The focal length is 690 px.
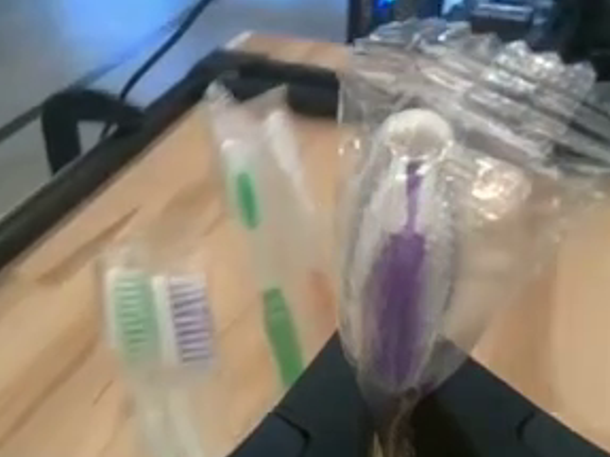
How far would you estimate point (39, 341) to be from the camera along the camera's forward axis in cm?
41.9

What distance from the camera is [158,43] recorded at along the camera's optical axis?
3.136 metres

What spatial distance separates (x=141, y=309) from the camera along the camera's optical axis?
0.205 metres

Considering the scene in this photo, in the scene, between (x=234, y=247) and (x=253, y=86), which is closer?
(x=234, y=247)

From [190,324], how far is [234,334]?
0.733ft

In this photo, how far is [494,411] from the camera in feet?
0.243

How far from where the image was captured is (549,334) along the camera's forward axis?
42.3 centimetres

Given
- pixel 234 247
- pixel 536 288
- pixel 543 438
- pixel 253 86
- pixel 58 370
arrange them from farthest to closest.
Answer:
pixel 253 86
pixel 234 247
pixel 536 288
pixel 58 370
pixel 543 438

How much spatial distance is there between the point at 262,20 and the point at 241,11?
0.507ft

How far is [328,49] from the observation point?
2.627 feet

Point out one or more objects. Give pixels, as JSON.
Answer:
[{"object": "wrapped purple toothbrush", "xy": [398, 292]}]

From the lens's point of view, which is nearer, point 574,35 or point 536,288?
point 536,288

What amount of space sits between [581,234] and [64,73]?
274.5 centimetres

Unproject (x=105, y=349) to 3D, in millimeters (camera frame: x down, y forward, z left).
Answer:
(72, 413, 118)

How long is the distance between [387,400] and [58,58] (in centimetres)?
321.9

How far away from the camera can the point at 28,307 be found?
44.4 cm

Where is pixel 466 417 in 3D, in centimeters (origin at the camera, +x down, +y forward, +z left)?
(2.0, 7.3, -1.7)

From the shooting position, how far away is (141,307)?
8.07 inches
